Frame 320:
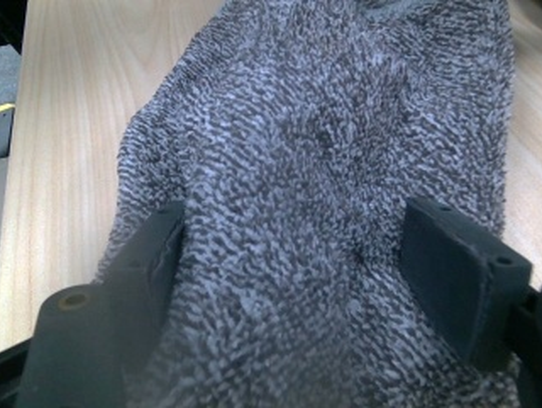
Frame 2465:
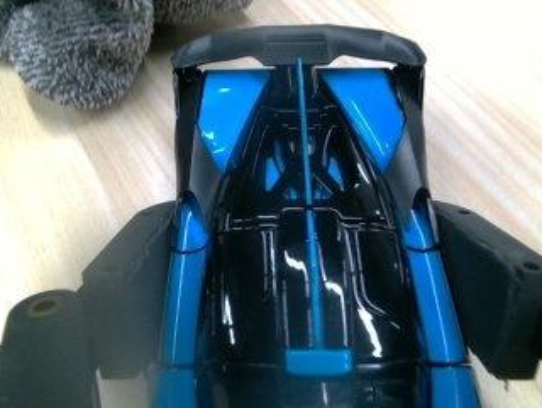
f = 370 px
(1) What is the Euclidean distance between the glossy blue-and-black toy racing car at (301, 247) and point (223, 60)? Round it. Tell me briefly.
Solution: About 5 cm, straight-line.
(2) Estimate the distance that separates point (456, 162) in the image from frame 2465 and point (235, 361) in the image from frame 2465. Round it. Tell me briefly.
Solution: My estimate is 10 cm.
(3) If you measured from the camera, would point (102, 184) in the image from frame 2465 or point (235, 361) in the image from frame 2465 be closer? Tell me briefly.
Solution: Point (235, 361) in the image from frame 2465 sits closer.
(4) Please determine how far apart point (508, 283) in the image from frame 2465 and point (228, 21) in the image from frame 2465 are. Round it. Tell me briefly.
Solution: 14 cm or so.
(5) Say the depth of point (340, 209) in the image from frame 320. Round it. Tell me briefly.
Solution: Maybe 9 cm.
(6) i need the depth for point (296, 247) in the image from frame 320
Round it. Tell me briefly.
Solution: Roughly 8 cm from the viewpoint.
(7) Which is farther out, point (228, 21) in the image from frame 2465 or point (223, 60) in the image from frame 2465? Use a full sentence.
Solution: The farther one is point (228, 21) in the image from frame 2465.
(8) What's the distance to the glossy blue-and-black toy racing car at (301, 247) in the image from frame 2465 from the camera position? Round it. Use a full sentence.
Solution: The camera is 8 cm from the glossy blue-and-black toy racing car at (301, 247) in the image from frame 2465.
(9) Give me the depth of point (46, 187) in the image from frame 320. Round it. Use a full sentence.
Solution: The camera is 15 cm from point (46, 187) in the image from frame 320.
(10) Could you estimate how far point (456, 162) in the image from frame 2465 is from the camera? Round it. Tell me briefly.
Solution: About 12 cm from the camera.
